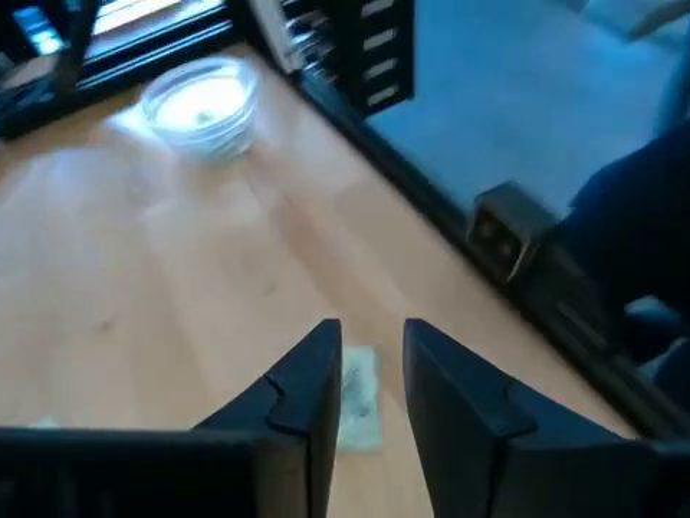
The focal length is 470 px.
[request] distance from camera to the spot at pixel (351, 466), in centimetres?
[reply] around 25.5 centimeters
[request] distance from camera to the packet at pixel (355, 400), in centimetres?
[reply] around 27.8 centimeters
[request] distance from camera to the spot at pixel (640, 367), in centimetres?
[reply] around 27.3 centimeters
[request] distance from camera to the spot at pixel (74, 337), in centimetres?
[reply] around 32.5 centimeters
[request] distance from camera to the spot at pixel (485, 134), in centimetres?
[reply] around 148.2 centimeters
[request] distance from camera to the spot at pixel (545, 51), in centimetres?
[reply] around 173.3 centimeters
